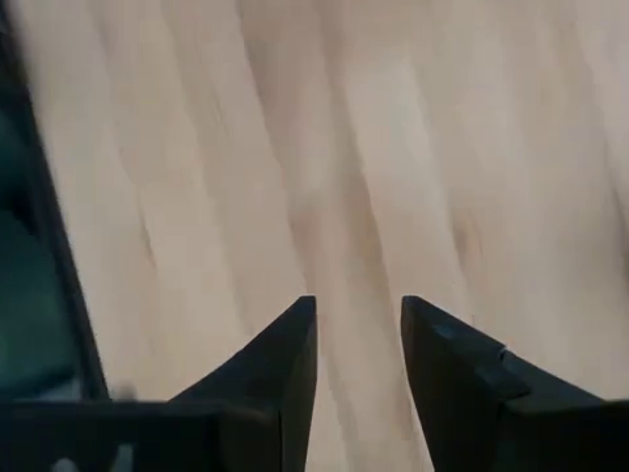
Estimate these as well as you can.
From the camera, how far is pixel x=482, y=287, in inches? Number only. 9.5
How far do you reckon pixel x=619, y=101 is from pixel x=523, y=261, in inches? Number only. 3.9
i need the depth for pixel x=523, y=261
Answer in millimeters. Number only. 236
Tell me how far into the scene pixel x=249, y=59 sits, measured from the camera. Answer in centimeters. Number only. 25.2
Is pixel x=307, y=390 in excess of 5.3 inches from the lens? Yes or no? no
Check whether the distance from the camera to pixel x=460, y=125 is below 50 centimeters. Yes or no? yes
